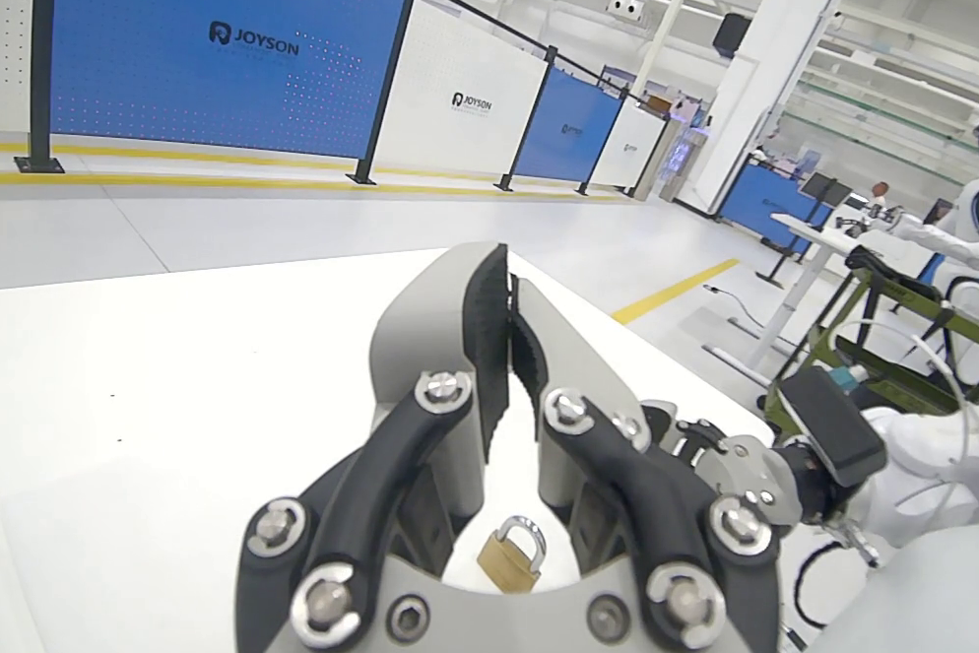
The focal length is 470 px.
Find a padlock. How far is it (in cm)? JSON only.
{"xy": [511, 555], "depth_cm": 33.1}
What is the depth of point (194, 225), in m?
1.696
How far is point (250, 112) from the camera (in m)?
2.129
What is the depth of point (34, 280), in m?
1.191
